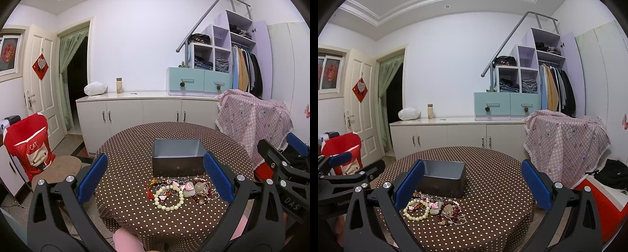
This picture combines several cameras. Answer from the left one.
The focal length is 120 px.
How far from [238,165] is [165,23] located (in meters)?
1.690

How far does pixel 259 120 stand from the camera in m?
0.675

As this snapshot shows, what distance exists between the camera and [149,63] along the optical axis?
1.400 meters

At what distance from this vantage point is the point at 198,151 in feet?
1.153

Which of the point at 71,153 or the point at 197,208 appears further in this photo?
the point at 71,153

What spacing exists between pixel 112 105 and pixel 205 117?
94.1 centimetres

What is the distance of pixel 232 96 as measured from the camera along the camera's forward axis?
38.26 inches

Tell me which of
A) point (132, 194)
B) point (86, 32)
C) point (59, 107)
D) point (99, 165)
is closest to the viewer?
point (99, 165)

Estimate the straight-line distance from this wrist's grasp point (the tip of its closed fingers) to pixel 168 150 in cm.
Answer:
24.6

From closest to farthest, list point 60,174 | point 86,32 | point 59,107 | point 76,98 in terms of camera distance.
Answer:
point 60,174, point 86,32, point 59,107, point 76,98

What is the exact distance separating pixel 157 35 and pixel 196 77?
77.3 centimetres

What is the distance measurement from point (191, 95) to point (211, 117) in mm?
316

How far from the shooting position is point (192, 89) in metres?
1.168

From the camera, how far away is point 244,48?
1092 millimetres

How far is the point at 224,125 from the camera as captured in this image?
108.9cm

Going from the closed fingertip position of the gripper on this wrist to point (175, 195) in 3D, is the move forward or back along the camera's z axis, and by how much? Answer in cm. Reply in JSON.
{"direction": "forward", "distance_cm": 10.2}

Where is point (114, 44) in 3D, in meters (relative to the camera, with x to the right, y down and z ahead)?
(-0.561, -1.007, 1.318)

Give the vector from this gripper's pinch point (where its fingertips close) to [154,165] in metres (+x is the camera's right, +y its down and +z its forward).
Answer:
(-0.002, 0.075, 0.147)

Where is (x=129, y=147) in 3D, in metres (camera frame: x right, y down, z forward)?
(-0.097, 0.100, 0.426)

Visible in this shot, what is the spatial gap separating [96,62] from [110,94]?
604 millimetres

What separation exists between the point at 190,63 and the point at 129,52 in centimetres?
79.6

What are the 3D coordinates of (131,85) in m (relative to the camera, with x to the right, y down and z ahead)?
(-0.319, -0.451, 1.502)

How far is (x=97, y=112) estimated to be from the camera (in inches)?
45.29

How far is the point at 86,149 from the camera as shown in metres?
1.333

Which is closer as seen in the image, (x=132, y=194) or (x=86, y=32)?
(x=132, y=194)

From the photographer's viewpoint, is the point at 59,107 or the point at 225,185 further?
the point at 59,107

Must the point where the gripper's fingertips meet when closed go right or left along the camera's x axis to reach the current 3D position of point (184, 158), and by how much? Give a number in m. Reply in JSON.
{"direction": "right", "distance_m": 0.067}
